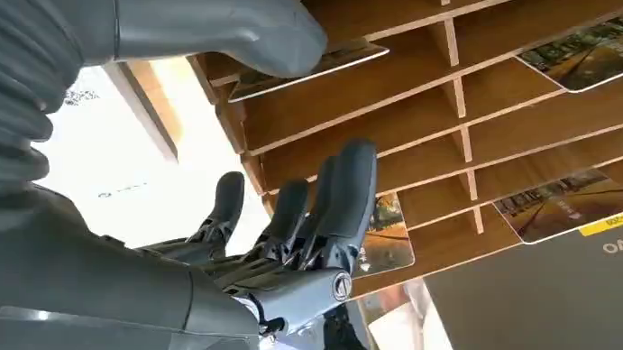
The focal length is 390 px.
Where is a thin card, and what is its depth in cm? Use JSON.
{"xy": [573, 202], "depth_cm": 18.4}
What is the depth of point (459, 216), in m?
0.23
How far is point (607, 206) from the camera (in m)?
0.17
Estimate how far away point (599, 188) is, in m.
0.18
